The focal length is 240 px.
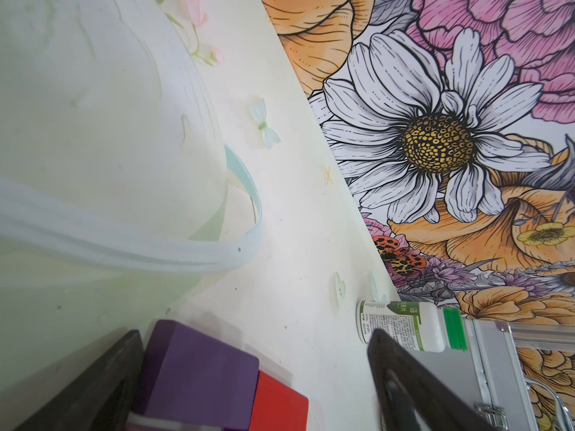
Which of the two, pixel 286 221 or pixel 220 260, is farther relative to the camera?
pixel 286 221

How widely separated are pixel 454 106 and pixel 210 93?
316 mm

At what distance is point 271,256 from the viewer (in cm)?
18.4

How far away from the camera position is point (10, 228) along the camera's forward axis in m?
0.063

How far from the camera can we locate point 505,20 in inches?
10.44

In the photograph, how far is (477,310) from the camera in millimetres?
634

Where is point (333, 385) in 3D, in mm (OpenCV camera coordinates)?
(40, 146, 234)

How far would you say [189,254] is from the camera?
0.390ft

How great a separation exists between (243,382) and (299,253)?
118 millimetres

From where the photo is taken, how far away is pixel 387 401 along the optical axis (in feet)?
0.299

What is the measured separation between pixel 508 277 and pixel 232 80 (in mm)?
625

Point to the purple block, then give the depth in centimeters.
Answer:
(196, 369), 9.8 centimeters

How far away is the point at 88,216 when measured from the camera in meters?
0.082

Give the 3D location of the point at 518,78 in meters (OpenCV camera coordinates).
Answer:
(0.254, -0.143, 0.299)

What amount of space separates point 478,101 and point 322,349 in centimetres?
32.6

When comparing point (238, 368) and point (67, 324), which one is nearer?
point (67, 324)

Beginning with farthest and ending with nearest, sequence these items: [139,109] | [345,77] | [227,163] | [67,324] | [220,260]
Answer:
[345,77] → [227,163] → [220,260] → [139,109] → [67,324]

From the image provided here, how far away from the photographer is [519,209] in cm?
41.8
